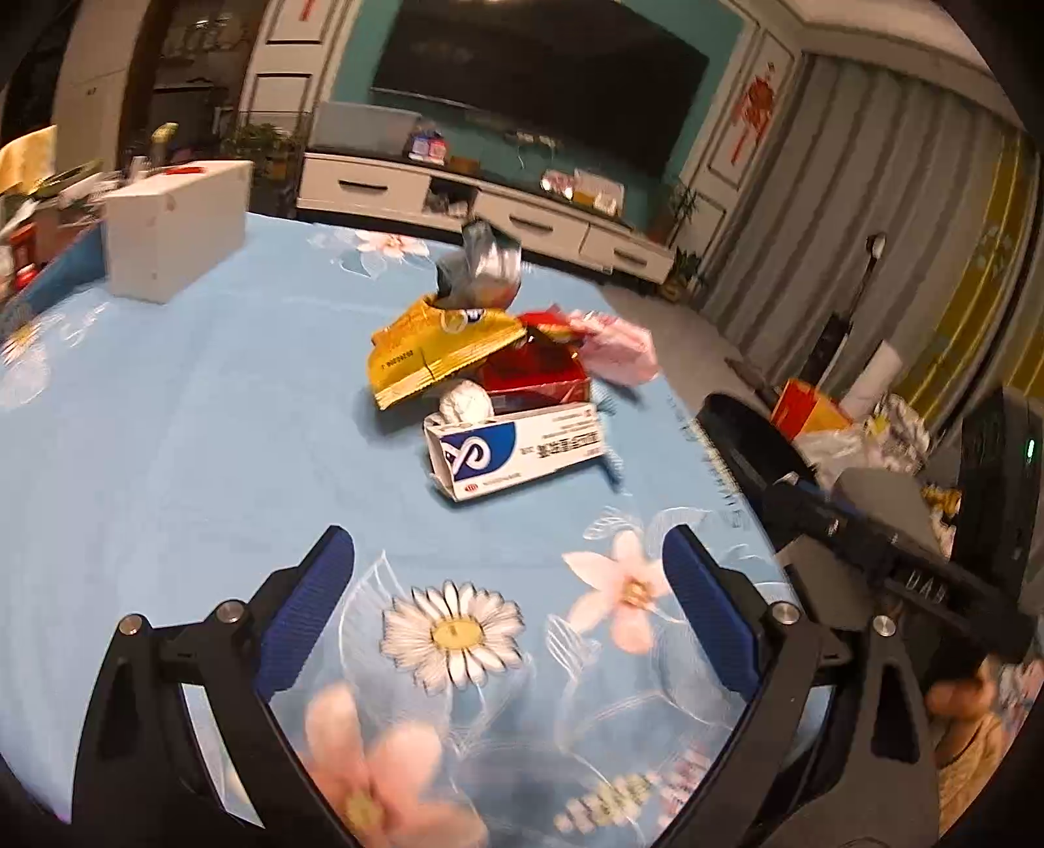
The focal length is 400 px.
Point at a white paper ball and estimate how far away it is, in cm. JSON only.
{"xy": [465, 404], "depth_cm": 27.4}
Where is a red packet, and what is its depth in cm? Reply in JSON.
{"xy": [539, 376], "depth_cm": 31.4}
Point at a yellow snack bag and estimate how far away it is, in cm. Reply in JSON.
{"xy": [444, 349], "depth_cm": 25.7}
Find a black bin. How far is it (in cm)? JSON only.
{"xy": [744, 431], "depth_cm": 51.7}
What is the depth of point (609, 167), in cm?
189.8
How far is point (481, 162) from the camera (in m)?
1.775
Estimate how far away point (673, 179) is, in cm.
194.2
